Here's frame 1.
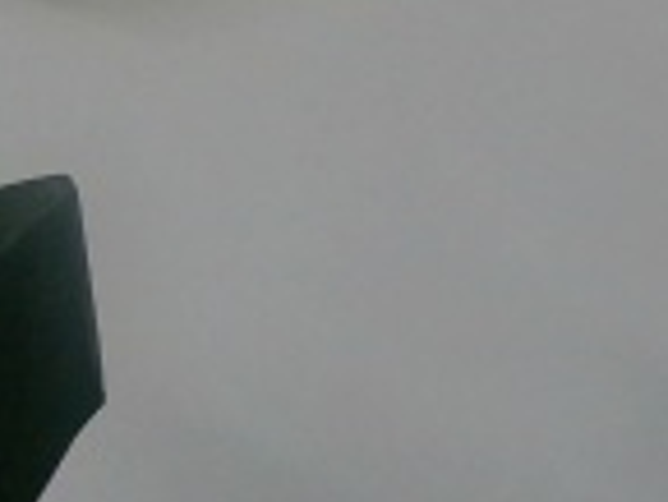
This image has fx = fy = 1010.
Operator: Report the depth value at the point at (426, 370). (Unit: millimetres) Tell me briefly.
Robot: Maybe 193 mm.
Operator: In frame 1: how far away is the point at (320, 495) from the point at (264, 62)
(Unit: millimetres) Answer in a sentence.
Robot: My estimate is 136 mm.
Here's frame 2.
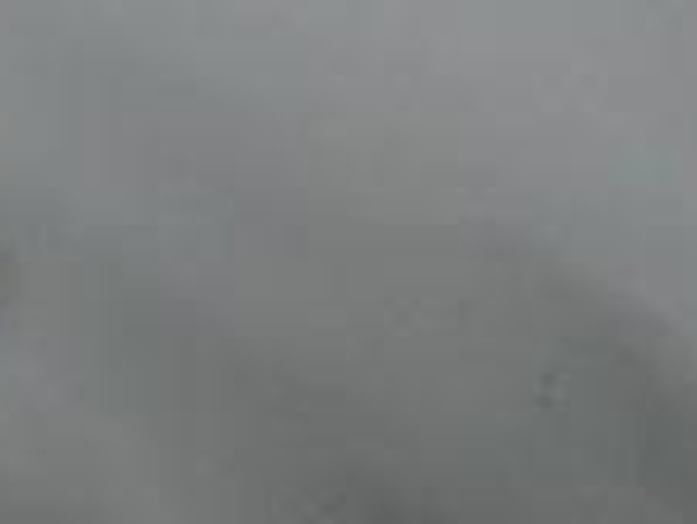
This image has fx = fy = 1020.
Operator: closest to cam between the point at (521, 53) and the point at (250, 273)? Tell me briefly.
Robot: The point at (250, 273), by the look of it.
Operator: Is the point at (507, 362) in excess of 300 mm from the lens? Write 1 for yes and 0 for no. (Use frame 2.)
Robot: 0
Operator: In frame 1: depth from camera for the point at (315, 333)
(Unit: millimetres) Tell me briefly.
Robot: Around 203 mm.
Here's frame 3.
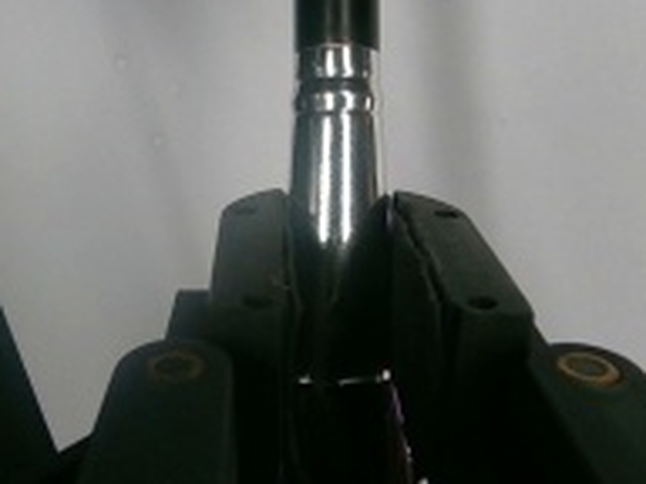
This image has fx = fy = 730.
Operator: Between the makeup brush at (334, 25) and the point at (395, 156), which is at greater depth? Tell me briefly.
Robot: Farther: the point at (395, 156)
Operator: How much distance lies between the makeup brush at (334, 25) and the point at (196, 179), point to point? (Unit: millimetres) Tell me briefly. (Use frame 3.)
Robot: Looks like 113 mm.
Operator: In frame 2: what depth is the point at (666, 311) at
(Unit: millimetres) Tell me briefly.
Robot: Approximately 148 mm.
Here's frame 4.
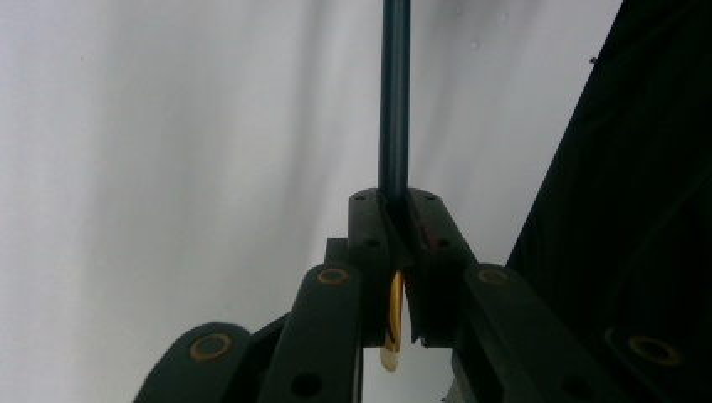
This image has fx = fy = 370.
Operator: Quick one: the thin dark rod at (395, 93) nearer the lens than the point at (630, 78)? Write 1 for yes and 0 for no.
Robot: 1
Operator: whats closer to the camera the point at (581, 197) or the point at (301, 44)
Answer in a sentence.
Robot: The point at (301, 44) is nearer the lens.
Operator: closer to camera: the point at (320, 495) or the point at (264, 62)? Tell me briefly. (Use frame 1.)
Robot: The point at (320, 495), I think.
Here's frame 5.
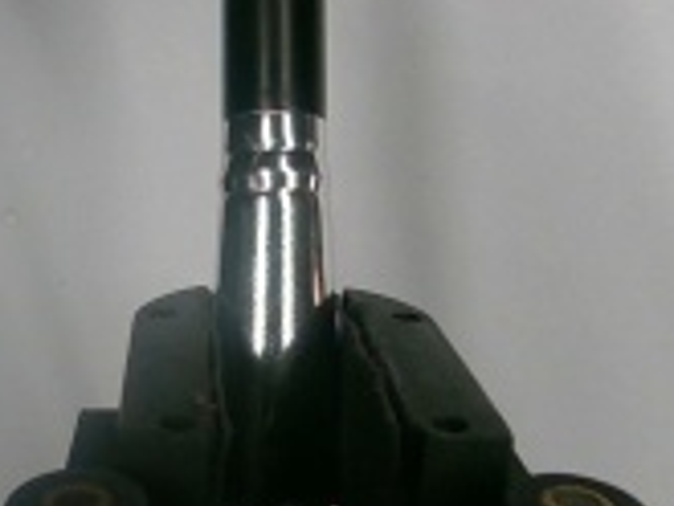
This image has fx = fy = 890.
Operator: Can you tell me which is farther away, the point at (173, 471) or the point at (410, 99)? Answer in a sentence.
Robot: The point at (410, 99) lies farther out.
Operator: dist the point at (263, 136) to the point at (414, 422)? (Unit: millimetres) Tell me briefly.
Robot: Straight line: 34 mm.
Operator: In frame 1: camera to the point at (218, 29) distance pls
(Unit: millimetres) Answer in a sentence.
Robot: That's 288 mm.
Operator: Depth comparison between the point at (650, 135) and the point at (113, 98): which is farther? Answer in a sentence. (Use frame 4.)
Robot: The more distant is the point at (650, 135).
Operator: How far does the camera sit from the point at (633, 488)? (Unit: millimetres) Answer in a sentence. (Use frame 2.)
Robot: That's 138 mm.
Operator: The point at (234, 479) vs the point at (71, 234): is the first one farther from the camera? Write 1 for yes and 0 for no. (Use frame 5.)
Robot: 0
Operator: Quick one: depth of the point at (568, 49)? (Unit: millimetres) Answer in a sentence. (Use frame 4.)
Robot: That's 158 mm.
